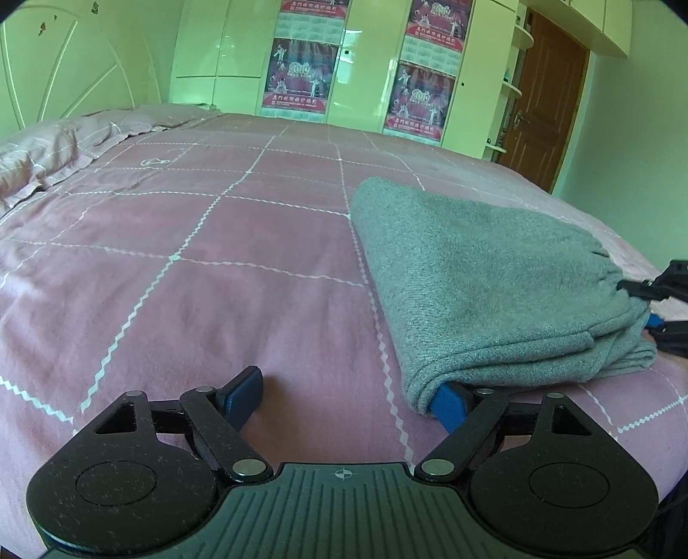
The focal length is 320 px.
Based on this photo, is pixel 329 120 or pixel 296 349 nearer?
pixel 296 349

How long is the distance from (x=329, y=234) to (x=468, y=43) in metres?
2.074

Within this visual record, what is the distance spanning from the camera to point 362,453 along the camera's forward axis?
0.123 metres

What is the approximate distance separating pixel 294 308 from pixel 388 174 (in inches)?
17.91

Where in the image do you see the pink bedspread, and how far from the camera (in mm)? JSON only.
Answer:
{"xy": [193, 301], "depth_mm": 182}

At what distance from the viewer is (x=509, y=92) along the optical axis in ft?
5.963

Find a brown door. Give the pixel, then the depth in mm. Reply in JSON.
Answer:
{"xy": [546, 107], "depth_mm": 2038}

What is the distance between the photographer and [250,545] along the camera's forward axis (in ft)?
0.134

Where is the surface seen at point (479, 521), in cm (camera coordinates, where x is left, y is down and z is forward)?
(-2.5, 4.1, 4.5)

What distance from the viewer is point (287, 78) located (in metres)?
1.526

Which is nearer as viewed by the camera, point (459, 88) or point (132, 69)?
point (132, 69)

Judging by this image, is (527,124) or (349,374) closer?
(349,374)

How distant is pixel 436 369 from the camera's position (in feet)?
0.414

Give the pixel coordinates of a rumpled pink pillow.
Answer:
(43,158)

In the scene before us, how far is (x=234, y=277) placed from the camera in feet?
0.693

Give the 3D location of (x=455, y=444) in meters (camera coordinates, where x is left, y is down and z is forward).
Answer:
(-0.027, 0.036, 0.070)

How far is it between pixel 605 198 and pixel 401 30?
6.932 ft

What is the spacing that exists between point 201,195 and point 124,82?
4.059 feet

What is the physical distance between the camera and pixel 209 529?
0.042 metres

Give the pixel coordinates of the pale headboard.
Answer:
(64,72)

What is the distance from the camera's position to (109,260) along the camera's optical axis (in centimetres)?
19.7
